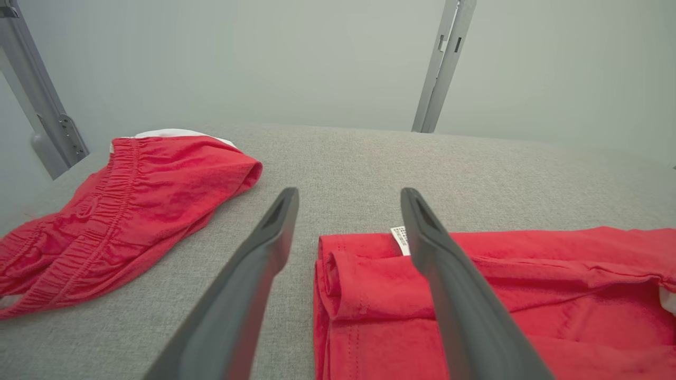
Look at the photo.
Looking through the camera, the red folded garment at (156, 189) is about 20 cm away.
